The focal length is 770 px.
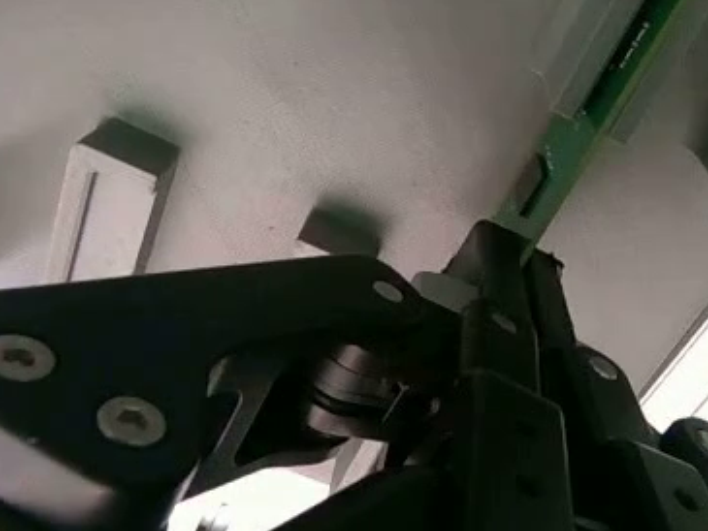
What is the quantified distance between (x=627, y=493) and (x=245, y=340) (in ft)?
0.167

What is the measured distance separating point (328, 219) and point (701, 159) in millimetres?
79

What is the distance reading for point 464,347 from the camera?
11.4 cm

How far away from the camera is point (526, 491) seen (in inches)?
3.17

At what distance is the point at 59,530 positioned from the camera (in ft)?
0.237

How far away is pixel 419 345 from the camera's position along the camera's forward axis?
0.119m

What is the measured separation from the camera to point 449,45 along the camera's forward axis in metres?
0.150

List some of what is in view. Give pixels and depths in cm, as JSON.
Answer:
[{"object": "grey tray", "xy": [317, 30], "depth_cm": 15.3}]

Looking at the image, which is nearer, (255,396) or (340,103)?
(255,396)

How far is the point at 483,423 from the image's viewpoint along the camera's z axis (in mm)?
88

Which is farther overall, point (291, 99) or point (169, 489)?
point (291, 99)

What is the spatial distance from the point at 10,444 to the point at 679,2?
0.111m

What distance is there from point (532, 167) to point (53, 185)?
0.104 m

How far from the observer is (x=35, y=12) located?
0.527 feet

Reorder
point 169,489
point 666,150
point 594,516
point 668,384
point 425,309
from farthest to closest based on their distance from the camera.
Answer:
point 668,384
point 666,150
point 425,309
point 594,516
point 169,489

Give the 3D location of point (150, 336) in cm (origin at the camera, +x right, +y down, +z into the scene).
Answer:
(-2.2, 0.8, 8.9)

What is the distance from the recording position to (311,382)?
0.365ft

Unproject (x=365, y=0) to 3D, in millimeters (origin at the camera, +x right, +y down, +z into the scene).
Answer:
(3, -50, 149)
